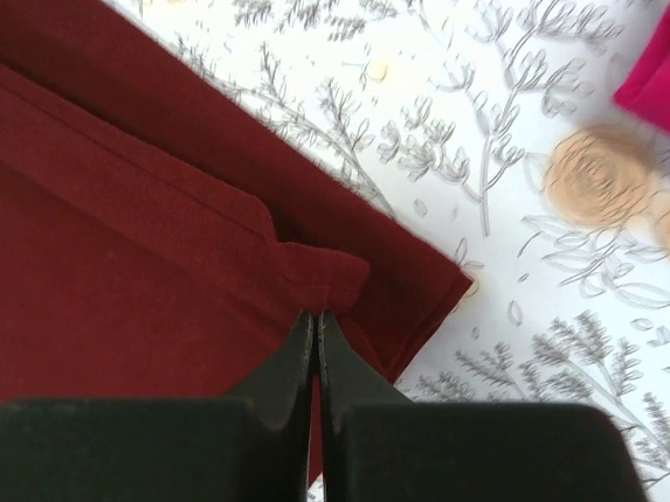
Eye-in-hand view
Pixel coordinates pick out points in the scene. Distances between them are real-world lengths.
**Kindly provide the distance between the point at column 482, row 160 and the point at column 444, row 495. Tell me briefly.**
Roughly 6.8 in.

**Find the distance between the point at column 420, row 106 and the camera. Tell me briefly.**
Somewhere near 7.4 in.

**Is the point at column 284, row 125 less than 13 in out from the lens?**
Yes.

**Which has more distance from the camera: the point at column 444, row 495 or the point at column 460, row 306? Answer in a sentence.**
The point at column 460, row 306, it's more distant.

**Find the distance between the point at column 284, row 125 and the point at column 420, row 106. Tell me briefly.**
About 2.2 in, straight-line.

